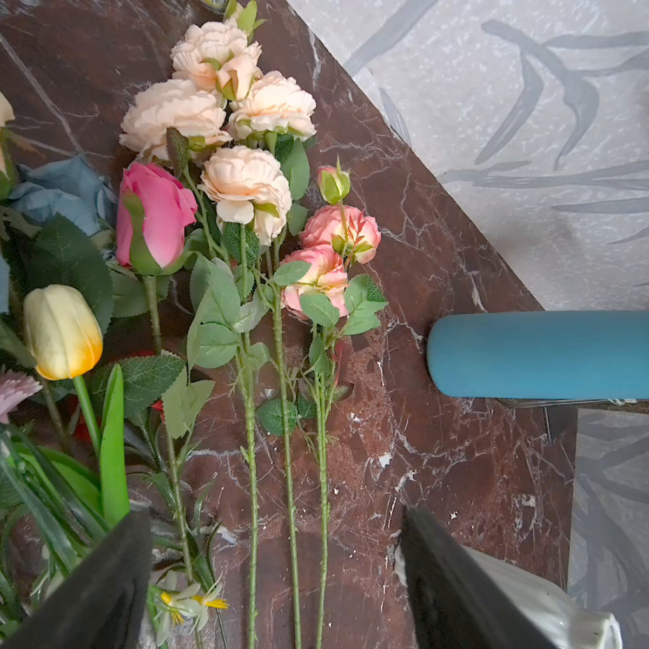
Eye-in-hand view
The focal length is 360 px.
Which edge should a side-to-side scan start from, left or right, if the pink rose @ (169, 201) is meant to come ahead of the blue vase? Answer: left
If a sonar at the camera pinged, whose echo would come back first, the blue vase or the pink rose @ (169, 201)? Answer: the pink rose
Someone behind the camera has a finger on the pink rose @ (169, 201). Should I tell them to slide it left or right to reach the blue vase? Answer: right
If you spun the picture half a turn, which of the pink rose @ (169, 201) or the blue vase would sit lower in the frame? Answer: the pink rose
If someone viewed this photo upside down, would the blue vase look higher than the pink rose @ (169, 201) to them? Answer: yes
